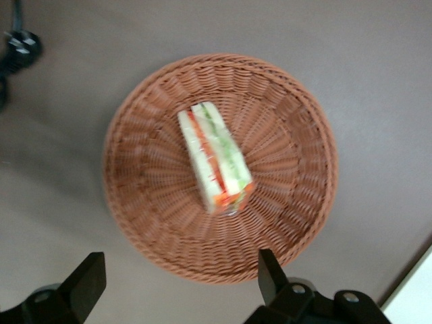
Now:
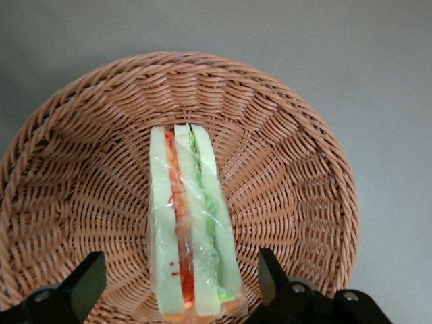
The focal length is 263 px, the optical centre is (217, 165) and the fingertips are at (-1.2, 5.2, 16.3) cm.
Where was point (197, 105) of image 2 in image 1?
[201, 89]
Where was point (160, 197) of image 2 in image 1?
[194, 148]
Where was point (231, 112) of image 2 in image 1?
[224, 86]
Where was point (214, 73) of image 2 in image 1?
[204, 65]
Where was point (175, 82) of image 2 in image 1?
[183, 78]
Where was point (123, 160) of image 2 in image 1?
[166, 139]
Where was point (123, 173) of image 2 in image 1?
[169, 148]
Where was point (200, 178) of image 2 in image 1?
[216, 131]
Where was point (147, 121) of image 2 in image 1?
[173, 110]
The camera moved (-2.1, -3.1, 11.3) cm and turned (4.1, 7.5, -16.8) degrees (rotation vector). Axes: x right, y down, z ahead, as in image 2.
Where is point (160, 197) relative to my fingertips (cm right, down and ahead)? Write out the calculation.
In image 1: (194, 148)
Lens distortion: small
Corrected for the turn = (194, 148) rotated by (-4.1, -7.5, 16.8) degrees = (163, 155)
Disparity in y = 155 − 197 = -42 px
Pixels from centre = 155 − 165 = -10 px
Depth = (focal length × move down − pixels from centre × move ahead) / disparity = (263 × (-3.1) − (-10) × 11.3) / (-42) = (-815.3 − (-113)) / (-42) = -702.3 / (-42) = 16.7 cm
Right of the camera = (x − centre x) × depth / focal length = (160 − 217) × 16.7 / 263 = -3.6 cm
Down from the camera = (y − centre y) × depth / focal length = (197 − 165) × 16.7 / 263 = 2.0 cm
From the fingertips = (right, down, depth) − fingertips = (-3.6, 2.0, 16.7) − (-1.2, 5.2, 16.3) = (-2.4, -3.2, 0.4) cm
Between the fingers? no
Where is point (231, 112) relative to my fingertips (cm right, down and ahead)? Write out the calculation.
In image 1: (224, 86)
Lens distortion: small
Corrected for the turn = (224, 86) rotated by (-4.1, -7.5, 16.8) degrees = (210, 106)
Disparity in x = 210 − 231 = -21 px
Pixels from centre = 210 − 217 = -7 px
Depth = (focal length × move right − pixels from centre × move ahead) / disparity = (263 × (-2.1) − (-7) × 11.3) / (-21) = (-552.3 − (-79.1)) / (-21) = -473.2 / (-21) = 22.5 cm
Right of the camera = (x − centre x) × depth / focal length = (231 − 217) × 22.5 / 263 = 1.2 cm
Down from the camera = (y − centre y) × depth / focal length = (112 − 165) × 22.5 / 263 = -4.5 cm
From the fingertips = (right, down, depth) − fingertips = (1.2, -4.5, 22.5) − (-1.2, 5.2, 16.3) = (2.4, -9.7, 6.2) cm
Between the fingers? no
